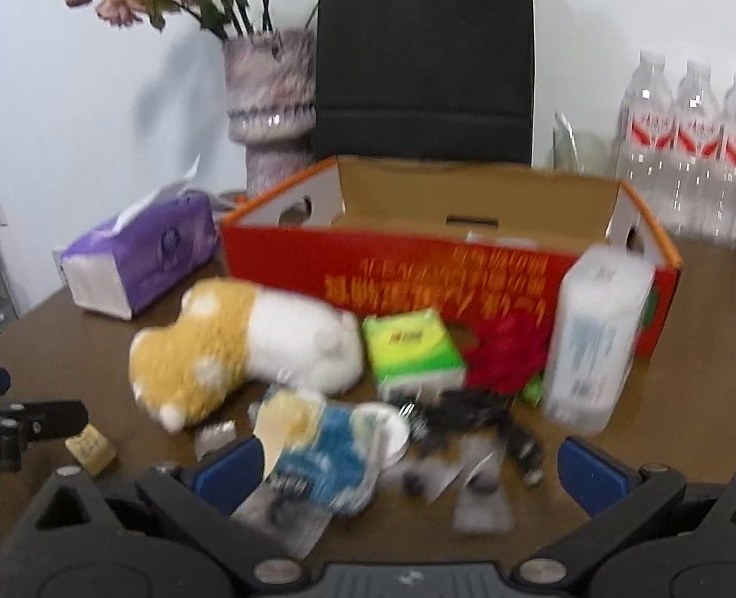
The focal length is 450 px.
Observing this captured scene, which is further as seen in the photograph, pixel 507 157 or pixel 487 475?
pixel 507 157

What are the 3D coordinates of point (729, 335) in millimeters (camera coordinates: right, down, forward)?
(289, 24, 277)

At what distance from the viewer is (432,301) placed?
0.299 m

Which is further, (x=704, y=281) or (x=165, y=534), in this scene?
(x=704, y=281)

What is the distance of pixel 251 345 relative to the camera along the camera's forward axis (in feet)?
0.815

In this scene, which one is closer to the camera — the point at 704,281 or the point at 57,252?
the point at 704,281

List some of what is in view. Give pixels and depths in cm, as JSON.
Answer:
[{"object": "small beige block", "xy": [91, 447], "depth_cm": 21.1}, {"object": "red open cardboard box", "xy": [446, 272], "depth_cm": 28.4}, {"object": "white bottle", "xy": [592, 337], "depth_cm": 19.1}, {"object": "blue-and-white packet", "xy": [320, 452], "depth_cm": 19.3}, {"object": "black paper bag", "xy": [423, 53], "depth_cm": 44.0}, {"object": "yellow-and-white plush toy", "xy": [241, 350], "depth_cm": 24.7}]

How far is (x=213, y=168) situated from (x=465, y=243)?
2.028ft

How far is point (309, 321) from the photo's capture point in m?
0.248

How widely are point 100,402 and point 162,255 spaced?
156 millimetres

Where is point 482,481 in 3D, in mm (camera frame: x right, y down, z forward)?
(50, 81, 184)

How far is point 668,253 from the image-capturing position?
24.7 centimetres

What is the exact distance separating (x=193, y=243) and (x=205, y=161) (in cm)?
40.1

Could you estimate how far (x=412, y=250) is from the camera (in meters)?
0.284

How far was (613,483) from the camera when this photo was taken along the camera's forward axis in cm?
8.8

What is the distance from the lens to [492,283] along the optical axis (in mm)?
277

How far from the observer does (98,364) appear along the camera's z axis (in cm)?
30.5

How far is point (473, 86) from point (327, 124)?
0.178 metres
